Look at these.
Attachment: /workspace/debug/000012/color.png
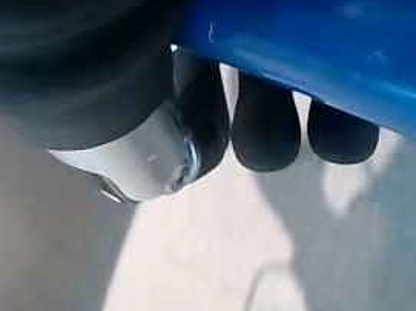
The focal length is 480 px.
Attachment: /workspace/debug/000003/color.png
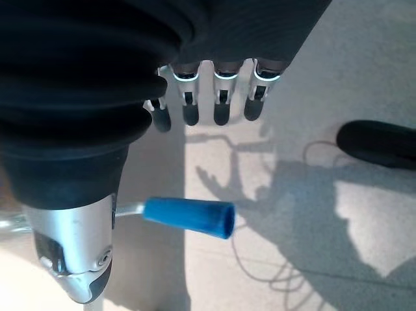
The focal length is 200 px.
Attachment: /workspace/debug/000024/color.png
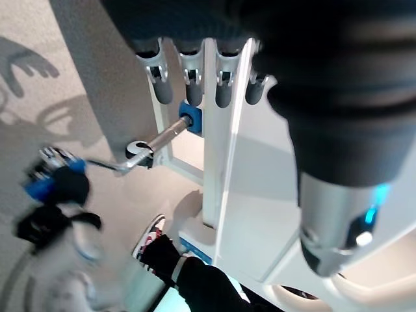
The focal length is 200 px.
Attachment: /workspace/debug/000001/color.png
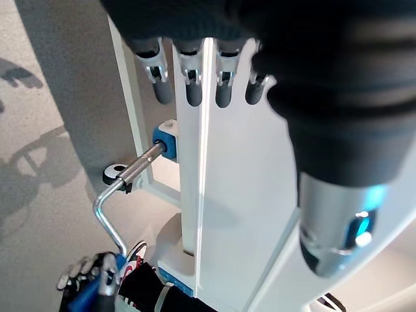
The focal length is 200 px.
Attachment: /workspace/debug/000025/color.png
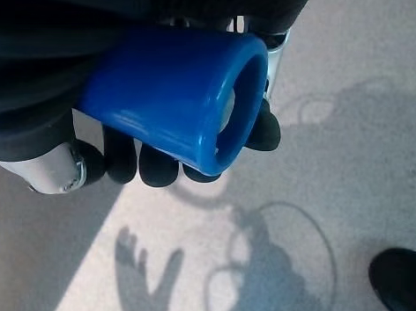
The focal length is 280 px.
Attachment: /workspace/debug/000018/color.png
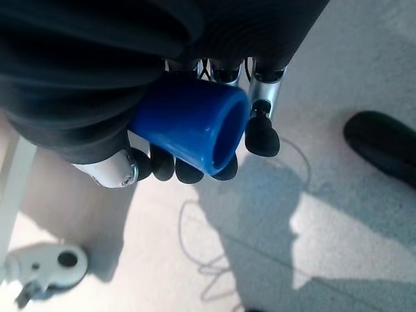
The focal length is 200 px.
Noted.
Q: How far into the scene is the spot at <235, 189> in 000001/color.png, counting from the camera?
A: 154 millimeters.
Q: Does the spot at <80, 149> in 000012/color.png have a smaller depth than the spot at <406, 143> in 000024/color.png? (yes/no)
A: No.
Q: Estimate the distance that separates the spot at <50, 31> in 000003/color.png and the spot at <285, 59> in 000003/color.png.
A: 81 millimeters.
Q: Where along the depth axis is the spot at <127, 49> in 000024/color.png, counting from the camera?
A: 293 millimeters.
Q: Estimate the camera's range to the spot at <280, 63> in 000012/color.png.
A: 73 millimeters.
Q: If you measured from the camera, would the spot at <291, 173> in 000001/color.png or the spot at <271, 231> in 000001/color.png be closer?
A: The spot at <291, 173> in 000001/color.png.
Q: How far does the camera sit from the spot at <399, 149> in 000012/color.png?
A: 369 millimeters.
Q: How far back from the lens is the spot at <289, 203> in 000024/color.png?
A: 182 millimeters.
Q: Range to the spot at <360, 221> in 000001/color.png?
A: 67 millimeters.
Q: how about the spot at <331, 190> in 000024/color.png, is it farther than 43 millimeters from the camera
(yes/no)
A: Yes.
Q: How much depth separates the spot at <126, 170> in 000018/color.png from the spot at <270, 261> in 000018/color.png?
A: 267 millimeters.
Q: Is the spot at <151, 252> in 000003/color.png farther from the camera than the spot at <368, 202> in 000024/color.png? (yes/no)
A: Yes.
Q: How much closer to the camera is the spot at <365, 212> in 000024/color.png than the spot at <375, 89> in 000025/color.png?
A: 343 millimeters.
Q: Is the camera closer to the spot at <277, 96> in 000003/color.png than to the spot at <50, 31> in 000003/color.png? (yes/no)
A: No.
